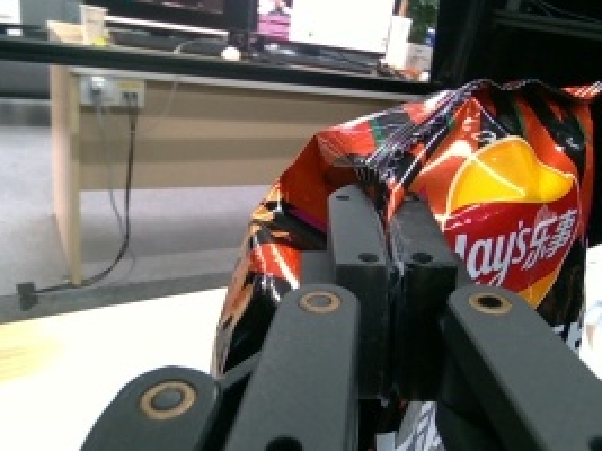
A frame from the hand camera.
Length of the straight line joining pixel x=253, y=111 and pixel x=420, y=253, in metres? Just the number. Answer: 1.63
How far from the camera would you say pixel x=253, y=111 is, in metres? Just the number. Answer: 1.66
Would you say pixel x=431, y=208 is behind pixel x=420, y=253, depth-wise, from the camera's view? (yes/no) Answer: Yes.
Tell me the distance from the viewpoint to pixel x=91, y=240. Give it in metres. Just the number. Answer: 1.88
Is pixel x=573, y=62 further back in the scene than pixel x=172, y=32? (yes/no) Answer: No.
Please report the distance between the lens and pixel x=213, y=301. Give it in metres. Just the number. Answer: 0.52
